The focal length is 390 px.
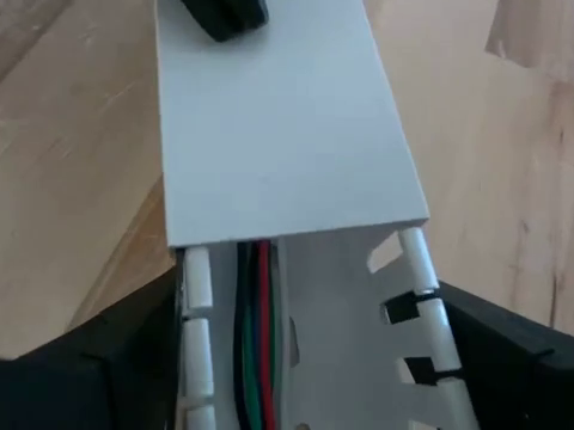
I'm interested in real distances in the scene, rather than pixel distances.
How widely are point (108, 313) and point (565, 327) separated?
13.0 cm

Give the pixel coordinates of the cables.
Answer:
[255, 313]

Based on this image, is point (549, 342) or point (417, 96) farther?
point (417, 96)

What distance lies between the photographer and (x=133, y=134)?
0.410 ft

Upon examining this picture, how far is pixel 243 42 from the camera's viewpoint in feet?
0.31

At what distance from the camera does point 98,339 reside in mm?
62

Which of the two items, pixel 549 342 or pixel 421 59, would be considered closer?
pixel 549 342

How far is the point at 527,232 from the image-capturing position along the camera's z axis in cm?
13.3

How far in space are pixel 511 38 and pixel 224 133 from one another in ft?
0.47

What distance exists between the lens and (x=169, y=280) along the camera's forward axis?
91 millimetres

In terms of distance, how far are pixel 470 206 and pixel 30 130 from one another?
0.483 feet

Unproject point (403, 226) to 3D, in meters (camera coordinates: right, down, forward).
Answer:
(0.025, 0.002, 0.084)

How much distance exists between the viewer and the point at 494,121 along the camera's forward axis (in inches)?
5.82

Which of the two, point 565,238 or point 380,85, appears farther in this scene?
point 565,238

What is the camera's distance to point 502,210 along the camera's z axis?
134 millimetres

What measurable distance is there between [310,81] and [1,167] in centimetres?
9.8

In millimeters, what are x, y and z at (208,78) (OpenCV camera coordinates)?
(-19, -33, 91)

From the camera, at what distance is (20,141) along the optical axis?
4.65 inches
